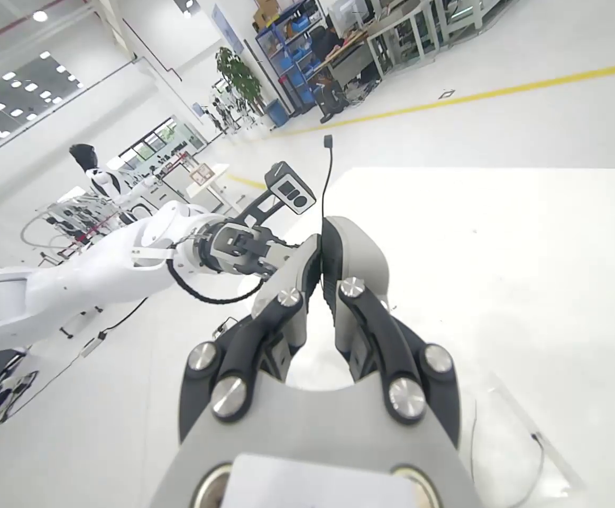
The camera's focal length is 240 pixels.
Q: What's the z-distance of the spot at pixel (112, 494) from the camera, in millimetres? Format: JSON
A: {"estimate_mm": 1473}
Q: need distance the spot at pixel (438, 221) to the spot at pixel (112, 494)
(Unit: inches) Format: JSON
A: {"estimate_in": 84.2}
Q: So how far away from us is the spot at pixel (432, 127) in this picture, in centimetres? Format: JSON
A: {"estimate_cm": 194.6}
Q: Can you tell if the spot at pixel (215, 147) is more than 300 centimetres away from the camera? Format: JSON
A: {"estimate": true}
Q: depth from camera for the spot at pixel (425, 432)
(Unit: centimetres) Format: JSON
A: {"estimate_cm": 5.5}
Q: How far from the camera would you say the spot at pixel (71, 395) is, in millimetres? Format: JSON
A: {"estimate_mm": 2599}
